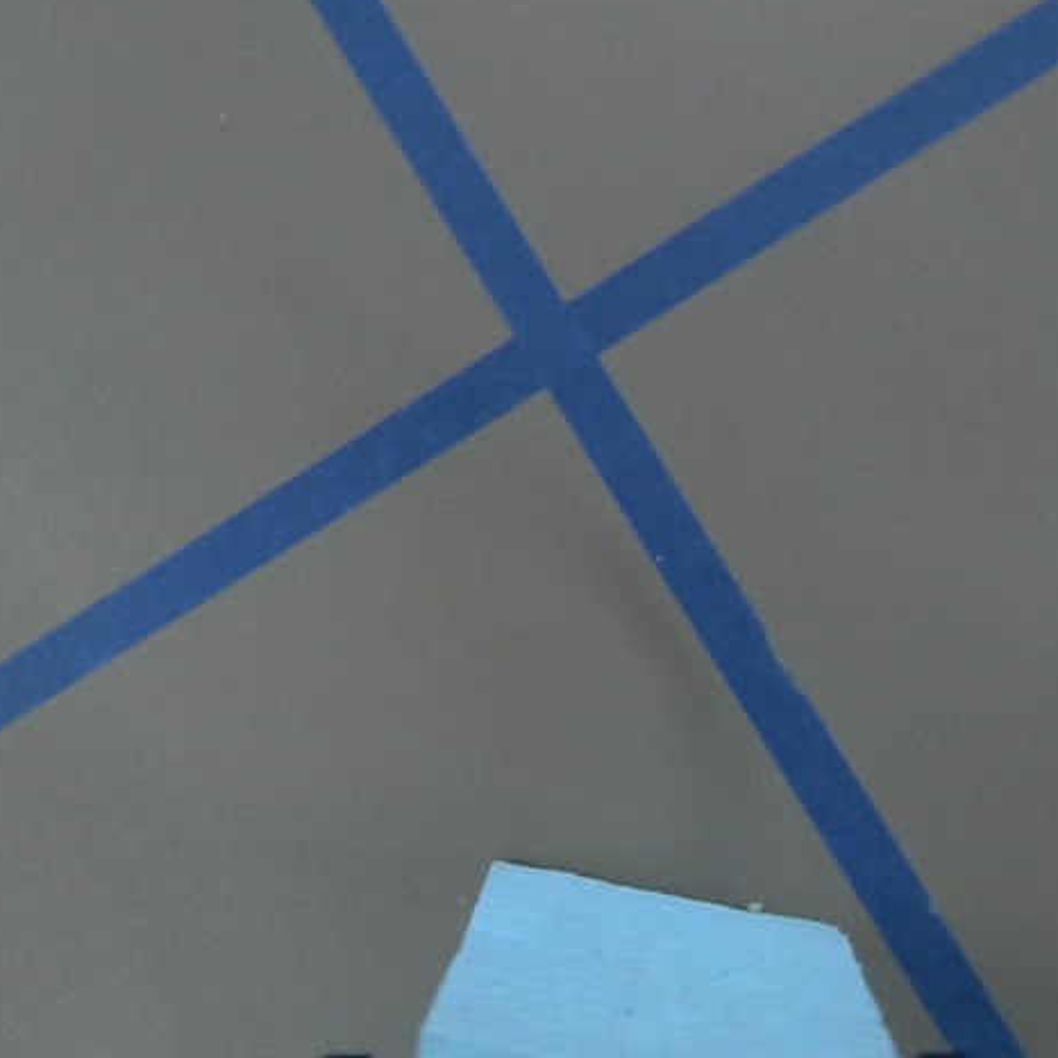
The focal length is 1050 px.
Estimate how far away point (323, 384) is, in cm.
18.1
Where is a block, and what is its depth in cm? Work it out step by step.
Location: (573, 966)
Endpoints: (455, 960), (854, 960)
Apparent size = 854 − 455 = 399 px
Real size ≈ 6.1 cm
Depth = focal length × real size ÷ apparent size = 1050 × 6.1 ÷ 399 = 16.1 cm
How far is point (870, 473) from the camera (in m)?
0.173
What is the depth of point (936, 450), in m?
0.172
